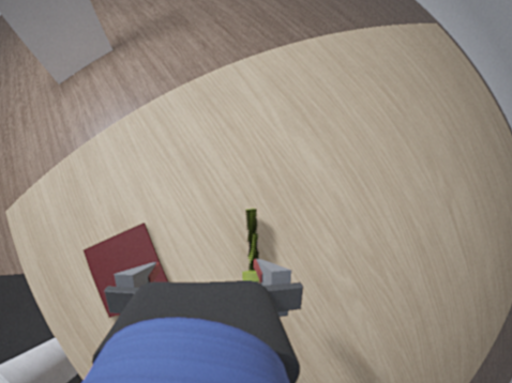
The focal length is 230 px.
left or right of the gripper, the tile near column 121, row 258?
left
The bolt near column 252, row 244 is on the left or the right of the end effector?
right
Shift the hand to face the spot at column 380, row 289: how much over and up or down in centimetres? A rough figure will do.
right by 20 and down by 6
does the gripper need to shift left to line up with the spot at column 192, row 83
yes
